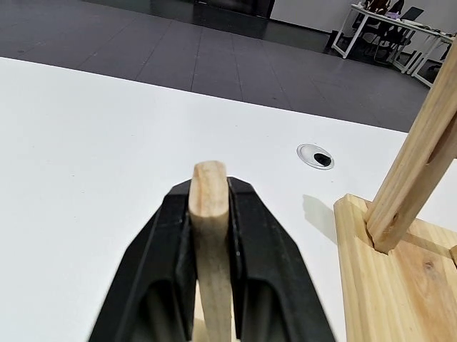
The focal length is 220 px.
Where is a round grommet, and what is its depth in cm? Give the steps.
Pixel: (315, 156)
Endpoints: (297, 149), (333, 164)
Apparent size = sqrt((333 - 297)^2 + (164 - 149)^2) = 39 px
Physical size ≈ 5.9 cm
Depth = focal length * physical size / apparent size = 220 * 5.9 / 39 = 33.3 cm
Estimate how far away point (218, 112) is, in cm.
37.8
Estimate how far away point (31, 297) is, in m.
0.15
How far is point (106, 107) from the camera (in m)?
0.33
